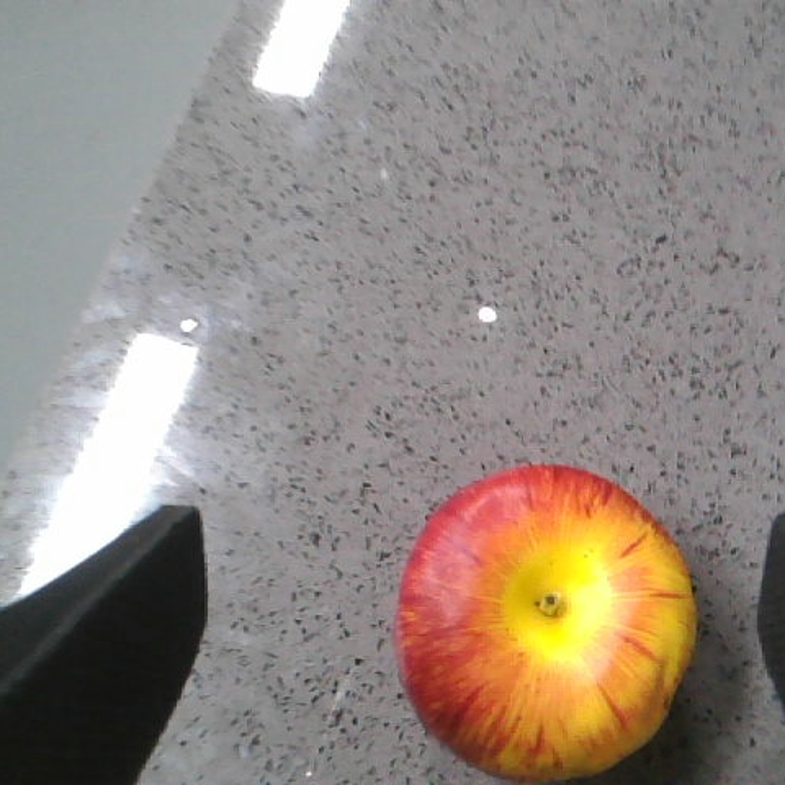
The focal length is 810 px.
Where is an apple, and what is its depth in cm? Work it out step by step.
Pixel: (545, 625)
Edges: (396, 623), (695, 623)
Size in pixels = 695 - 396 = 299 px
Physical size: about 6.8 cm
Distance = focal length * physical size / size in pixels = 810 * 6.8 / 299 = 18.4 cm
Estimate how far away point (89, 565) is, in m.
0.098
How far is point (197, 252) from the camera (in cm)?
28.0
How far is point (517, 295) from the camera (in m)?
0.277
